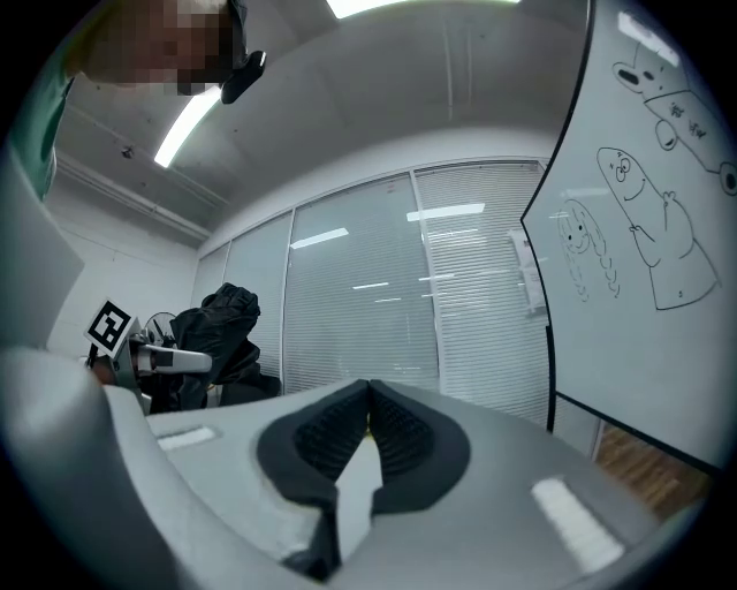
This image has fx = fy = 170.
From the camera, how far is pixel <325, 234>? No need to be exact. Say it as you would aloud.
four feet
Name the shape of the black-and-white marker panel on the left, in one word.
Square
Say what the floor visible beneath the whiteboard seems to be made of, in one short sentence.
The floor seems to be made of wood or a wood-look material.
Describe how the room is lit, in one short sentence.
The room is lit by bright white ceiling lights.
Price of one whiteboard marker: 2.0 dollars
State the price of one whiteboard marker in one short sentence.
One whiteboard marker costs 2.0 dollars.
